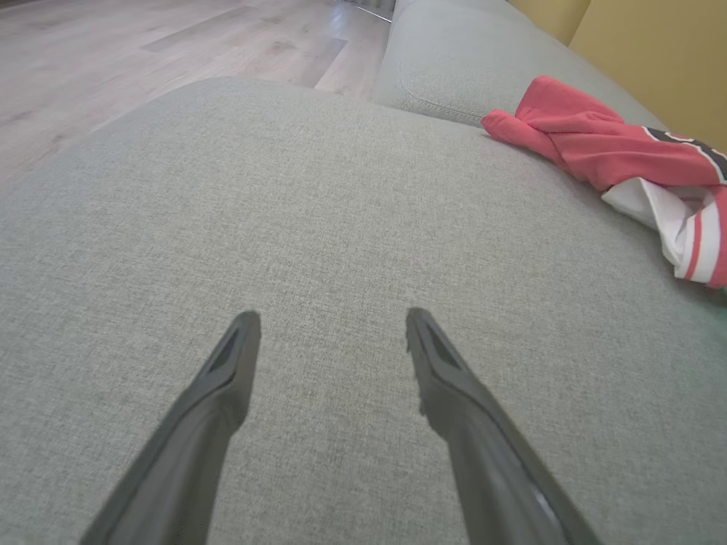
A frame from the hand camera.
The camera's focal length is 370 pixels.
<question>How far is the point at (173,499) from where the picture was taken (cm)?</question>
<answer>Roughly 5.5cm.</answer>
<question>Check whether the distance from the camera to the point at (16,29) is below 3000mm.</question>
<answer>yes</answer>
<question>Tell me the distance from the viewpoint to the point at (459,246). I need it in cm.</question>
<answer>It's about 23.4cm away.</answer>
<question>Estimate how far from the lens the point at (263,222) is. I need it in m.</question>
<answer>Roughly 0.217m.</answer>
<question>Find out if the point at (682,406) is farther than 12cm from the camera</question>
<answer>yes</answer>
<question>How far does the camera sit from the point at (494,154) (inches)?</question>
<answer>13.9in.</answer>
